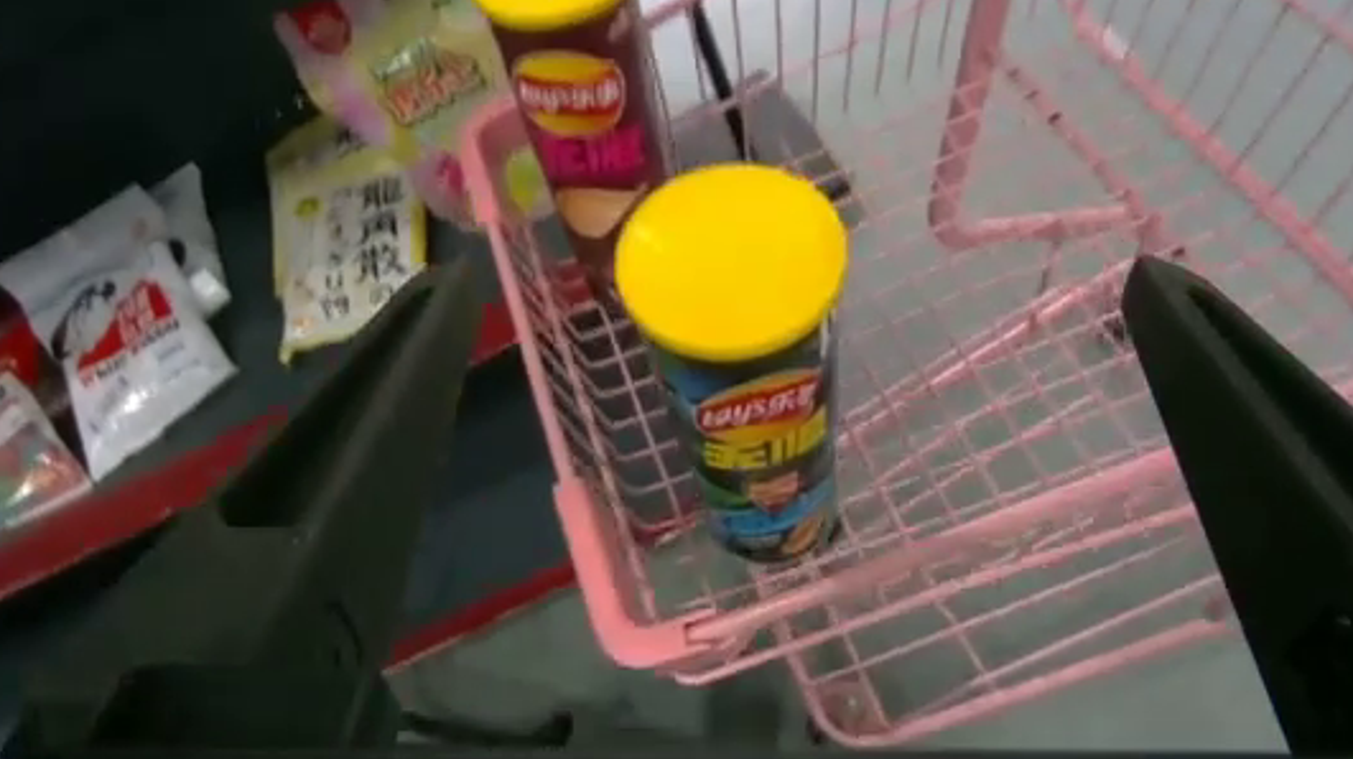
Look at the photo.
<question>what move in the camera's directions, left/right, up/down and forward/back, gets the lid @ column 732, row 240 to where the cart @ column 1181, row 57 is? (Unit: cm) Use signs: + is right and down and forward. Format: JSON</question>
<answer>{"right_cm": 67, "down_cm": -37, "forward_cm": 99}</answer>
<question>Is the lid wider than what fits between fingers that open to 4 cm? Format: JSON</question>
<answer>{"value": true}</answer>
